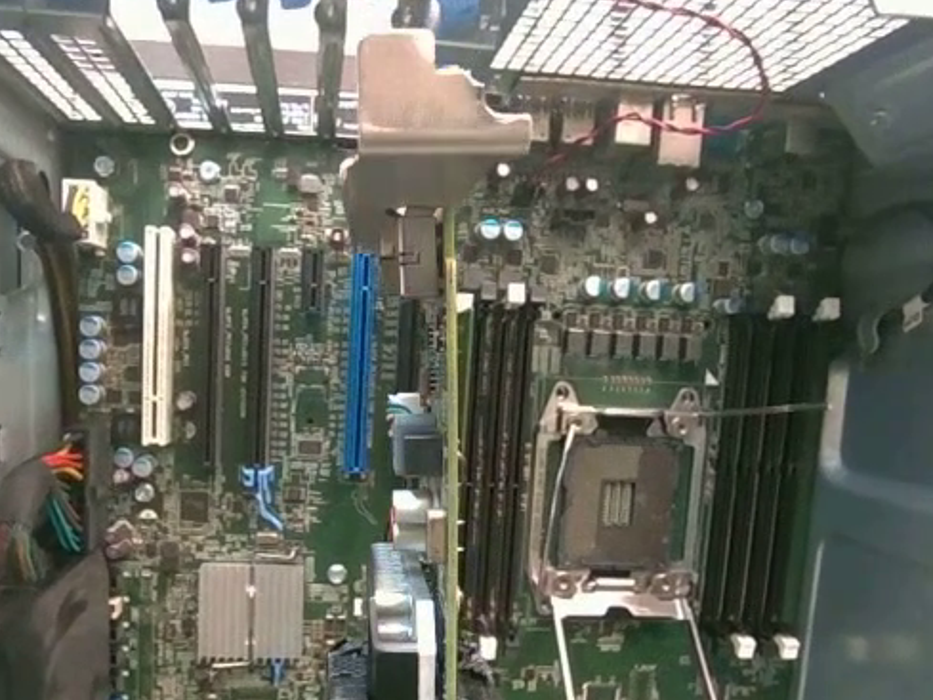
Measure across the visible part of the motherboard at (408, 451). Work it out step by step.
Physical span ≈ 30.4 cm
Opposite edges: (114, 458), (816, 443)
Span in the image = √((816 - 114)² + (458 - 443)²) = 702 px
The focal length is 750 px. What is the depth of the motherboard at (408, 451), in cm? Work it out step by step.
Depth = focal length × physical span / span in the image = 750 × 30.4 / 702 = 32.5 cm
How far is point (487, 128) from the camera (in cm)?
11.3
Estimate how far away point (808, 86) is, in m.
0.267
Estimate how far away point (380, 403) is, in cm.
31.6
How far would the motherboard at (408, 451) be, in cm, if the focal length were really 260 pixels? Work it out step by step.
Depth = focal length × physical span / span in the image = 260 × 30.4 / 702 = 11.3 cm
